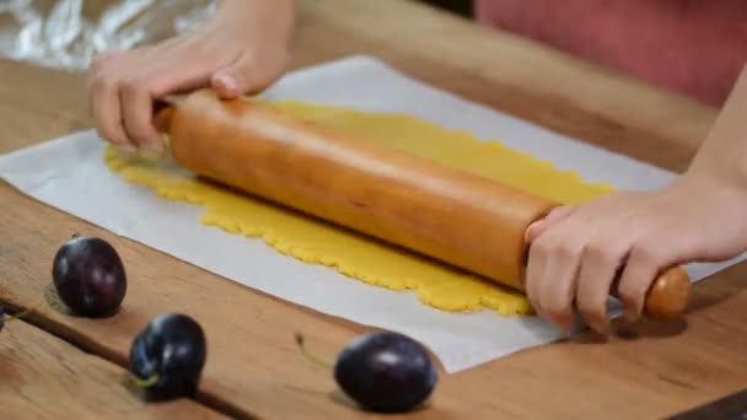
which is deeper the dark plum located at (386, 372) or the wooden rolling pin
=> The wooden rolling pin
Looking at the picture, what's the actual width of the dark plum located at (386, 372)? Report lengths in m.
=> 0.04 metres
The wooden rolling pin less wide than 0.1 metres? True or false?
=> True
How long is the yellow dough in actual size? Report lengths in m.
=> 0.31 metres
